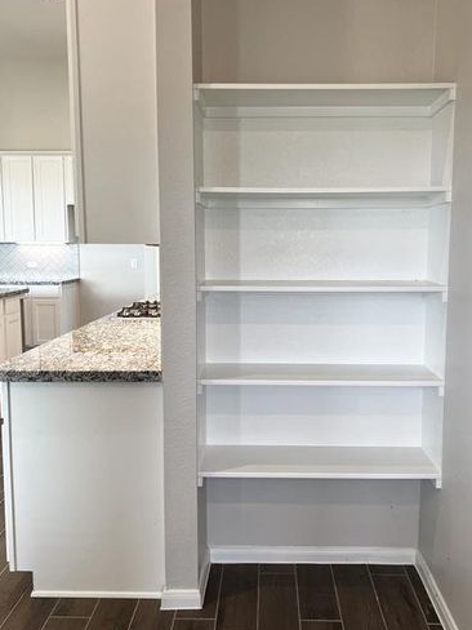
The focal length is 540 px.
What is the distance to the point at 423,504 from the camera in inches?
91.2

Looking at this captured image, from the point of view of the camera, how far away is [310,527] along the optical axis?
7.97 ft

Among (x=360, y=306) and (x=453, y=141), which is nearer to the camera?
(x=453, y=141)

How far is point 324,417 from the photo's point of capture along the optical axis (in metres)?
2.35

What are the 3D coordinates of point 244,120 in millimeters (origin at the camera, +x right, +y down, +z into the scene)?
(35, -800, 2209)

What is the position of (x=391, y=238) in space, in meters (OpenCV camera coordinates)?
(0.66, -0.32, 2.25)

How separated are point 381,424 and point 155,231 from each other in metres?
1.29

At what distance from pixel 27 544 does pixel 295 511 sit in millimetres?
1127

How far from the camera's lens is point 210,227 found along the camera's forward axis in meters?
2.25

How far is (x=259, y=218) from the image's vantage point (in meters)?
2.26

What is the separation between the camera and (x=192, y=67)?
74.6 inches

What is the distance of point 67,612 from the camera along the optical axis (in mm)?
2111

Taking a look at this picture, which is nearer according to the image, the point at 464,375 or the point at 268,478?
the point at 464,375

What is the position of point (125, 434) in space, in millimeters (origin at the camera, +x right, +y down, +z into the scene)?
(-431, 466, 2121)

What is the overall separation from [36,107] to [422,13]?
191 inches

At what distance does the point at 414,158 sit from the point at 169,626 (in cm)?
207

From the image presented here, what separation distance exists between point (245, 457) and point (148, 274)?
325 centimetres

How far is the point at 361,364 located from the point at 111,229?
1.22 meters

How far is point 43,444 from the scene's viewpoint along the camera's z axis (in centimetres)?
213

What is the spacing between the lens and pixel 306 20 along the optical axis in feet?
7.12

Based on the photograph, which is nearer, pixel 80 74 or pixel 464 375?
pixel 464 375
